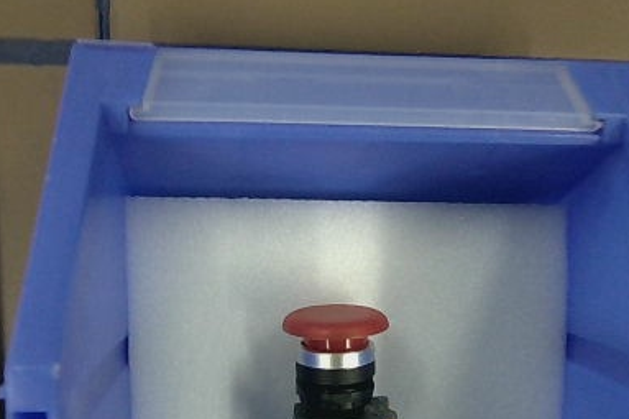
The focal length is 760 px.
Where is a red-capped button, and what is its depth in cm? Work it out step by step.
Position in the image: (337, 326)
Opposite edges: (283, 327), (386, 327)
Size in the image = 386 - 283 = 103 px
True size ≈ 3.7 cm
Depth = focal length * true size / size in the image = 760 * 3.7 / 103 = 27.3 cm
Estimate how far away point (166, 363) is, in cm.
29.4
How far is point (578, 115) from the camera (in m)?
0.26
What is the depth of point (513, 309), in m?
0.31
